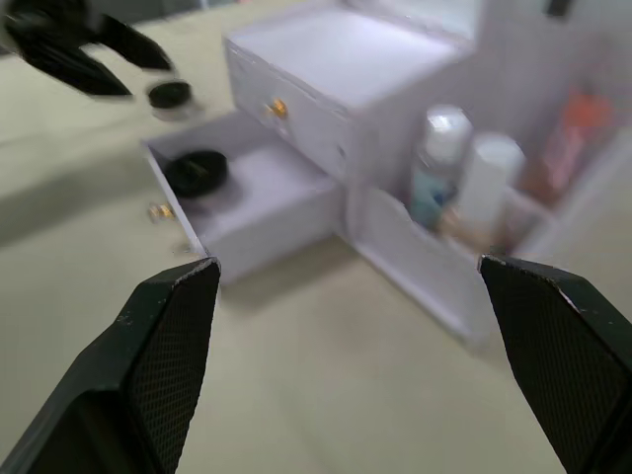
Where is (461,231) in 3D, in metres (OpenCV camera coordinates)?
(0.087, -0.001, 0.234)

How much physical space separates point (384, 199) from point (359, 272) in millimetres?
66

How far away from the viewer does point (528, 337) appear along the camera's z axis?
80 mm

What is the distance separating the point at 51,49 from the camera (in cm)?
27.9

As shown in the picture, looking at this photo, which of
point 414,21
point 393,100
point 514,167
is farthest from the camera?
point 414,21

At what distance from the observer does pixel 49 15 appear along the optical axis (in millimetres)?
289

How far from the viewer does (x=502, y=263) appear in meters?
0.092

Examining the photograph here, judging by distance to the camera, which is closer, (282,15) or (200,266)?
(200,266)

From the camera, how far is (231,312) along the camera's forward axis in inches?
10.68

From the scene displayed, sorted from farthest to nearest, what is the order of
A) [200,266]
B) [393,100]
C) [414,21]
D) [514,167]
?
[414,21]
[393,100]
[514,167]
[200,266]

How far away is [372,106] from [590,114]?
14.5 cm

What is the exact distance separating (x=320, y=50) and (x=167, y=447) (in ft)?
0.927

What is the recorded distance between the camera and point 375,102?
0.757 feet

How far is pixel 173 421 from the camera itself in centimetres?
6.9

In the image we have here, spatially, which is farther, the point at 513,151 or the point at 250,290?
the point at 250,290

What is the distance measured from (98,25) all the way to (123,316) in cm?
36.1

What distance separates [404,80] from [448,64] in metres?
0.038

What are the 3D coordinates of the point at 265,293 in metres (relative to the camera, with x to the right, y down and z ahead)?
(-0.037, 0.044, 0.282)

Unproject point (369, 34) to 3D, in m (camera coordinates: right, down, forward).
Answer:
(0.043, -0.160, 0.311)

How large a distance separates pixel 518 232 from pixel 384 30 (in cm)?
20.2

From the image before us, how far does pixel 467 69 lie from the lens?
10.76 inches

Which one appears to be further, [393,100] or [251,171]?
[251,171]

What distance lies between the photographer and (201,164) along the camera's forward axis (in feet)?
1.048
